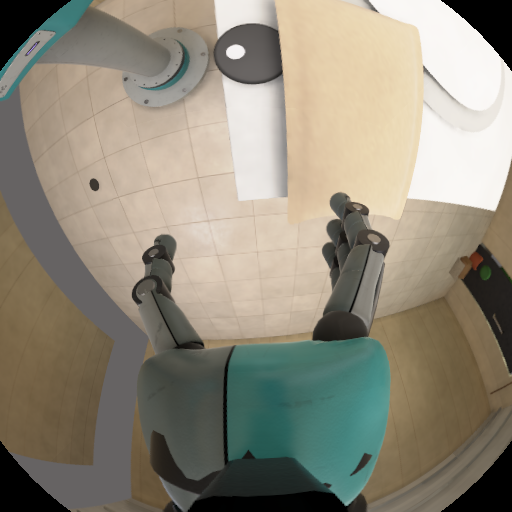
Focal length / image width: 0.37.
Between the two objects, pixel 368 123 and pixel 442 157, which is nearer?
pixel 368 123

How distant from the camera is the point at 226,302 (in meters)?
1.80

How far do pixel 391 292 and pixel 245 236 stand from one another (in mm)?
1955

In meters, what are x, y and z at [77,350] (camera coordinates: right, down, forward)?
(-2.758, 1.460, 1.742)

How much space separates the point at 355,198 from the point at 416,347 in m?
3.12

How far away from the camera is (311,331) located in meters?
2.37

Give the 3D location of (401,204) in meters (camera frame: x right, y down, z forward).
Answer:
(0.185, -0.066, 0.187)

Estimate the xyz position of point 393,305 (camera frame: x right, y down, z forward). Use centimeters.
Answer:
(196.4, 70.7, 216.0)

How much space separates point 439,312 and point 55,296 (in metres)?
6.11

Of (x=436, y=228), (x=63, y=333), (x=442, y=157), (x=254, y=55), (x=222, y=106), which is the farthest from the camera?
(x=63, y=333)

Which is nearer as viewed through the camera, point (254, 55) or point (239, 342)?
point (254, 55)

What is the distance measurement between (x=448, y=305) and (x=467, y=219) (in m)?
2.01

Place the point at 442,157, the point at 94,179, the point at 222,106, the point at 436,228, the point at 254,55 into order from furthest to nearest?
the point at 436,228, the point at 94,179, the point at 222,106, the point at 442,157, the point at 254,55

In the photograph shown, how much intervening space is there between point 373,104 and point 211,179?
1025 mm

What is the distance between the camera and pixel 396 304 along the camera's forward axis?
2.15 m

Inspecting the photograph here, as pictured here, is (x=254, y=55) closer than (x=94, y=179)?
Yes

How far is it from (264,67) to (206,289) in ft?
5.53

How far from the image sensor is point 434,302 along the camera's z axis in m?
2.29

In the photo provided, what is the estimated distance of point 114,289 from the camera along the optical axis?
64.99 inches

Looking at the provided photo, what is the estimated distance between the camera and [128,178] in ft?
3.09

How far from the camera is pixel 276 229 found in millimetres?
1271

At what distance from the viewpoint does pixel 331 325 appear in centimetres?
4.3

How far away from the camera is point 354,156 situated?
0.471ft
